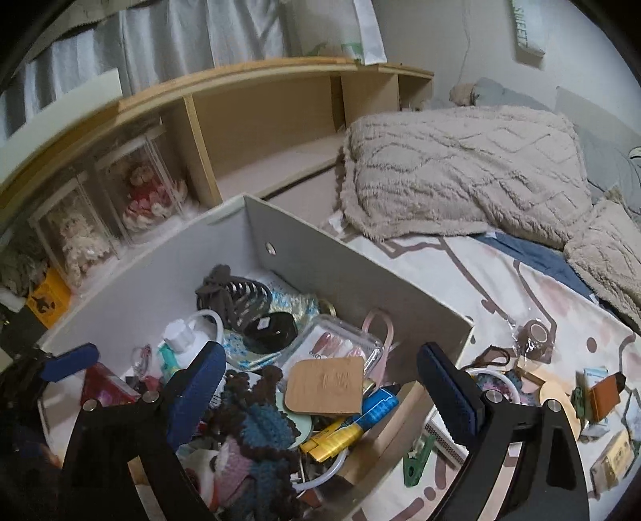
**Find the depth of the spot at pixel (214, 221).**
24.6 cm

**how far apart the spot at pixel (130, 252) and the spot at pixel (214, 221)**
33.2 cm

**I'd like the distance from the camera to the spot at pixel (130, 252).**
40.8 cm

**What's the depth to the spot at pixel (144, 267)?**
20.2 cm

